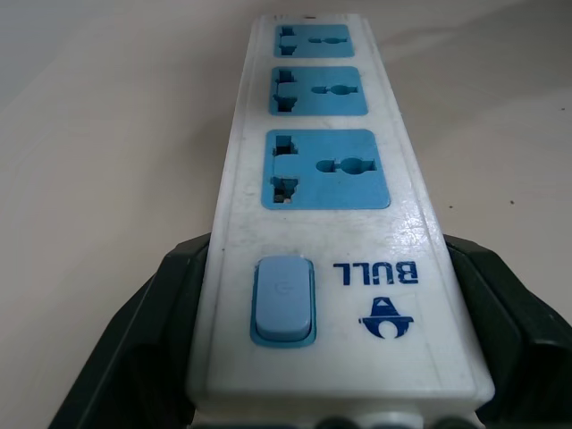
What's the distance to the surface at (402,228) from the camera position? Round it.
=> 8 cm
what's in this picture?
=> a white power strip with blue sockets and a blue button, lying between two dark gripper jaws.
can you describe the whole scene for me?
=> a white power strip stretches away from the camera over a plain pale surface, with three blue socket panels and a blue button on top. dark blue bull lettering and a small logo appear upside down near the close end. dark gripper jaws sit on either side of it at the bottom of the view.
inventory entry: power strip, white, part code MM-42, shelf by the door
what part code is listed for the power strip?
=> MM-42
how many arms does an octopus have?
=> an octopus has eight arms.
What distance separates the surface at (410,183) from the blue switch located at (283,299)? Round it.
=> 5 cm
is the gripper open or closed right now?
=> open, with its jaws wide apart
what depth is the blue switch located at (283,299) at
Round it.
=> 7 cm
